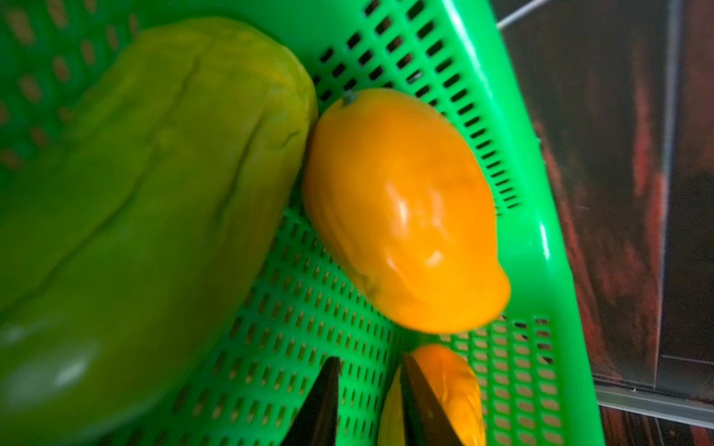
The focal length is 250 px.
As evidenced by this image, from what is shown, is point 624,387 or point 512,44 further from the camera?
point 624,387

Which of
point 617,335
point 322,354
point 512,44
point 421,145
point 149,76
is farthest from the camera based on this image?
point 617,335

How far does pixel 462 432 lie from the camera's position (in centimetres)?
12.6

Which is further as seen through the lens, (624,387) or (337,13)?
(624,387)

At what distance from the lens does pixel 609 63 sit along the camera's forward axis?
0.10 meters

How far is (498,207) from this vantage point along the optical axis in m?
0.15

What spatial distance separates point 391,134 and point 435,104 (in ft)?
0.16

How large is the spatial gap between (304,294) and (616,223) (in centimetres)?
19.9

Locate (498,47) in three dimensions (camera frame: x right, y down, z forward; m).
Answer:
(0.053, -0.067, 0.100)

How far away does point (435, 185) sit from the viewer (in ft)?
0.26

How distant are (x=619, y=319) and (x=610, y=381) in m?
0.34

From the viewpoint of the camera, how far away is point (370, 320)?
0.15 meters

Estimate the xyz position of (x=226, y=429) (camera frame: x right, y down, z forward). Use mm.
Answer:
(-51, 70, 91)

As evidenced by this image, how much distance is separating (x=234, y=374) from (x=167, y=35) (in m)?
0.10

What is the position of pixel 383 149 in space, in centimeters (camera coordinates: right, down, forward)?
(0.6, -2.2, 7.8)

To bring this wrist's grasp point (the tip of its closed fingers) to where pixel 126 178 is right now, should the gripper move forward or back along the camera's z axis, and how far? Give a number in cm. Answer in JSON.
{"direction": "back", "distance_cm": 4.3}

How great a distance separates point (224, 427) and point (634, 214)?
0.24m

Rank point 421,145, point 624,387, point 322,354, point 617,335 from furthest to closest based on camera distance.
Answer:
point 624,387 → point 617,335 → point 322,354 → point 421,145

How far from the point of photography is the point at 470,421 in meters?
0.13

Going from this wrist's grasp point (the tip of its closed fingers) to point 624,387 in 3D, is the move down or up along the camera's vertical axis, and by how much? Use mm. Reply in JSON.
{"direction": "down", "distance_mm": 241}

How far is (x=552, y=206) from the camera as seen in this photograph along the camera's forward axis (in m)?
0.14

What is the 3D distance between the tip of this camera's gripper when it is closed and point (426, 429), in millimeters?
37

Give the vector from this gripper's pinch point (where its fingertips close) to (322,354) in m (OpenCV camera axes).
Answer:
(-0.022, 0.011, 0.031)

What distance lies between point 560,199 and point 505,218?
42 millimetres

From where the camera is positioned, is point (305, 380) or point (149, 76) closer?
point (149, 76)

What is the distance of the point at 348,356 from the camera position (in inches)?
5.38

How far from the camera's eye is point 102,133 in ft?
0.17
